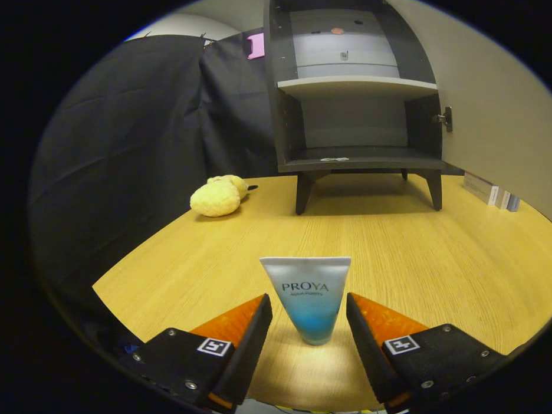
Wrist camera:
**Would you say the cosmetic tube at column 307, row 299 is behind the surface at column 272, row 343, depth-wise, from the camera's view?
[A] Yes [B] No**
[B] No

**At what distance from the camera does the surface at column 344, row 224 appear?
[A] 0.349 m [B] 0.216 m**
[A] 0.349 m

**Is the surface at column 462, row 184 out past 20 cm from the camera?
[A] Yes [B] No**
[A] Yes

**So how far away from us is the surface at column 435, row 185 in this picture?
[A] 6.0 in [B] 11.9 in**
[B] 11.9 in

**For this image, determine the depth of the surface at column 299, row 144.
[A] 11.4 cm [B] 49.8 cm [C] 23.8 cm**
[B] 49.8 cm

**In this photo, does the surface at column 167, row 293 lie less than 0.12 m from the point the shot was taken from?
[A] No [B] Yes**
[A] No

